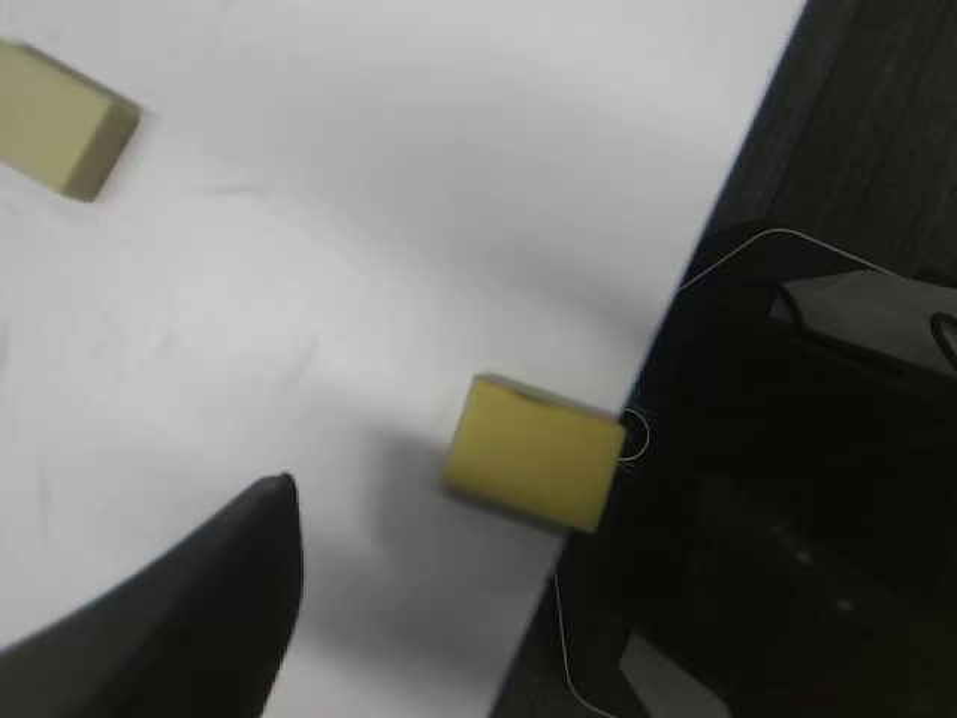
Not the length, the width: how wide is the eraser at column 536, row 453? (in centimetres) 3.1 cm.
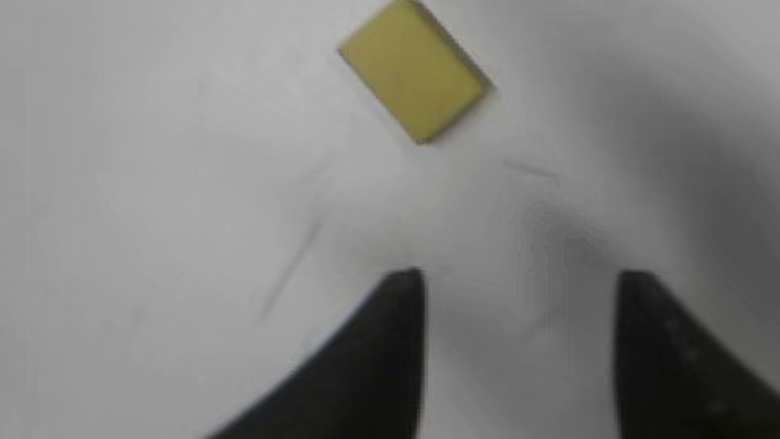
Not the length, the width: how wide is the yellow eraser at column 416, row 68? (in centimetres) 3.2 cm.
